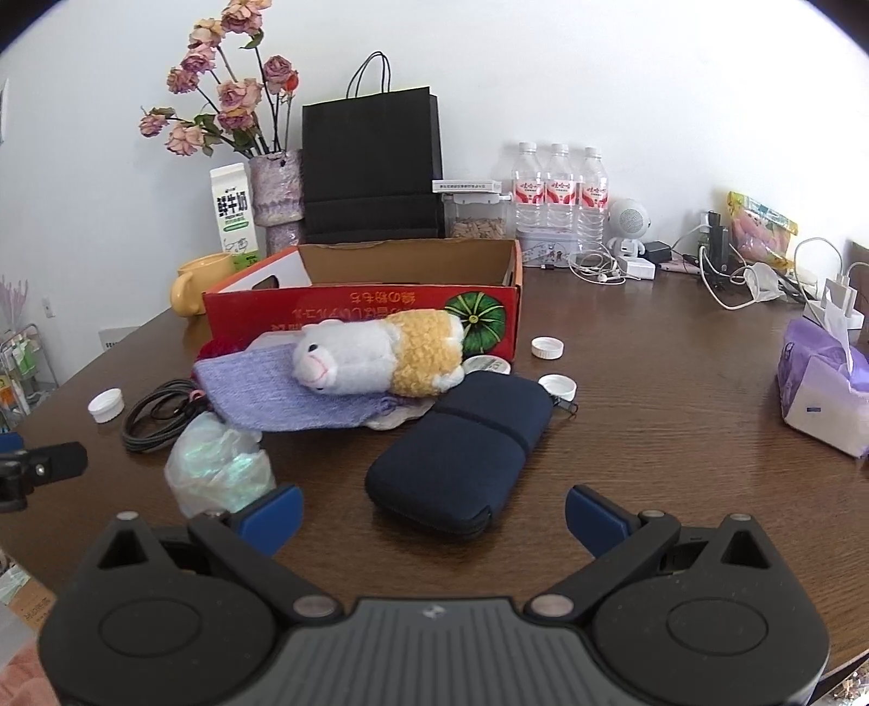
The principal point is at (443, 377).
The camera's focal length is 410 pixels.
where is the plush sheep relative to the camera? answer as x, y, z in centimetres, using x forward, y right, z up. (25.5, -1.7, 2.4)
